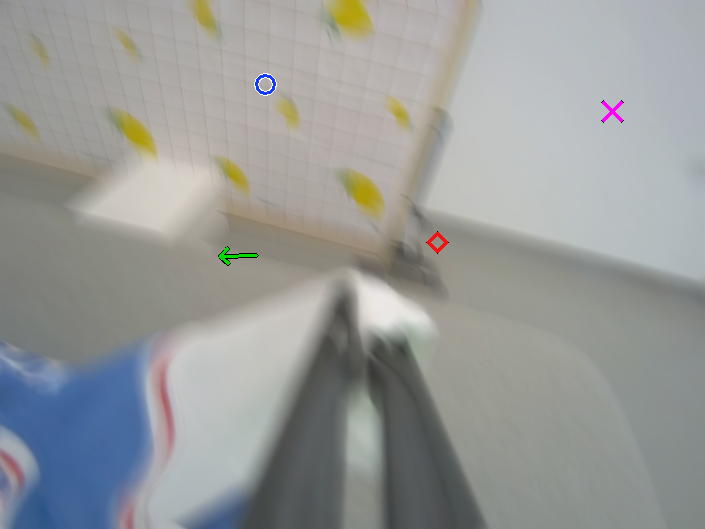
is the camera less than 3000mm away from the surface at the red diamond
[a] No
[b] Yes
b
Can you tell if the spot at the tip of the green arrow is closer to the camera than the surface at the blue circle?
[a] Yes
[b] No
a
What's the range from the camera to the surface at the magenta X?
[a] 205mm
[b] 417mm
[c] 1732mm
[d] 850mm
d
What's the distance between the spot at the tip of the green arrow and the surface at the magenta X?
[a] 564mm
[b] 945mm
b
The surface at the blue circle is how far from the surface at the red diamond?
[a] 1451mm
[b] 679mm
b
